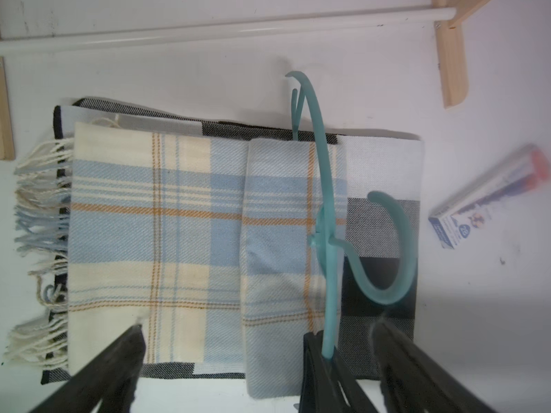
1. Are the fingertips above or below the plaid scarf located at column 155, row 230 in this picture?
below
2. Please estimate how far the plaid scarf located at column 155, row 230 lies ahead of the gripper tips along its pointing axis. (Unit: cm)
16.0 centimeters
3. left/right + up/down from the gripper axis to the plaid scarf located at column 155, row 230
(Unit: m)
0.119 meters left, 0.058 meters down
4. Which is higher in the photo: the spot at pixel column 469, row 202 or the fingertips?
the spot at pixel column 469, row 202
